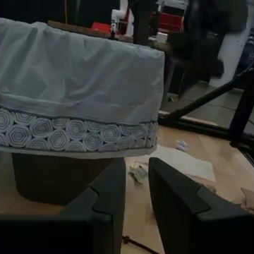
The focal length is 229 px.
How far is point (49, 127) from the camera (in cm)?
23.3
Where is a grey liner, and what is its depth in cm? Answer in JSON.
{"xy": [67, 77], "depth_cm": 23.2}
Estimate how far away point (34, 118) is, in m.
0.228
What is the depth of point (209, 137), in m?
0.765
